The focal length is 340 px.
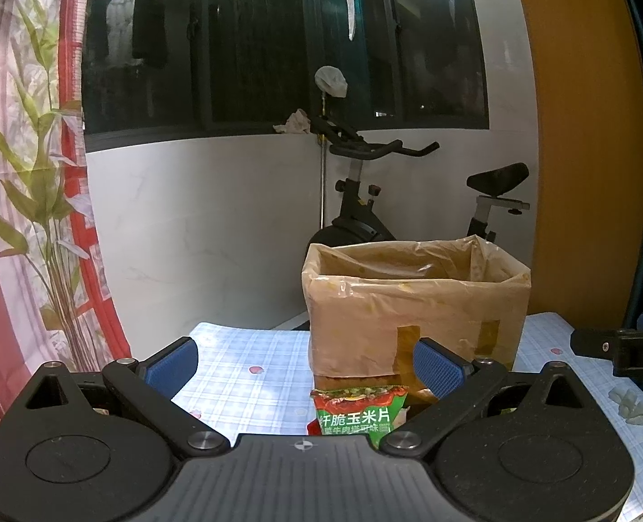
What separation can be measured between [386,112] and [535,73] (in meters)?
1.088

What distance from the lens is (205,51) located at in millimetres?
1278

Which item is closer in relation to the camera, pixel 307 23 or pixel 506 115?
pixel 506 115

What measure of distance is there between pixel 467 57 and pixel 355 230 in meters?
0.959

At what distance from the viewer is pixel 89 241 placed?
677mm

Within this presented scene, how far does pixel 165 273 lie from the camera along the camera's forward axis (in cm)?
122.6

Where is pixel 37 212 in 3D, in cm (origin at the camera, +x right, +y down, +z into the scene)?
(-54.4, -9.4, 47.0)

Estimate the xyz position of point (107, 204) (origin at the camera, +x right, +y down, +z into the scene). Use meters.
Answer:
(-0.748, -0.200, 0.998)

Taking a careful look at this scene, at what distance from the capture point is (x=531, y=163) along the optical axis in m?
1.124

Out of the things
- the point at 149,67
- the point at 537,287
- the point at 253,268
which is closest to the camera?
the point at 537,287

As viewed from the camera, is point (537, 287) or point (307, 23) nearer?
point (537, 287)

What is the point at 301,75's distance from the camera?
5.699 ft

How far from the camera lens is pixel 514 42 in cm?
99.5

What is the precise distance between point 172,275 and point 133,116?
0.684m

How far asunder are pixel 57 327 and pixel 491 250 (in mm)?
817

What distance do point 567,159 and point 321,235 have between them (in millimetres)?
1164

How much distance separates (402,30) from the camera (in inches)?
55.37

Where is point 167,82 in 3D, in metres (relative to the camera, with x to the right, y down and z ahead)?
(-0.662, -0.778, 1.202)

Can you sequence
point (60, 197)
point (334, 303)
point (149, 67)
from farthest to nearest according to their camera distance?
1. point (149, 67)
2. point (60, 197)
3. point (334, 303)

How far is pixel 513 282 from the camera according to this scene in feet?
1.243

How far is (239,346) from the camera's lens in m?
0.685

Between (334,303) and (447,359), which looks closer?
(447,359)

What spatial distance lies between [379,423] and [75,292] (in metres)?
0.668
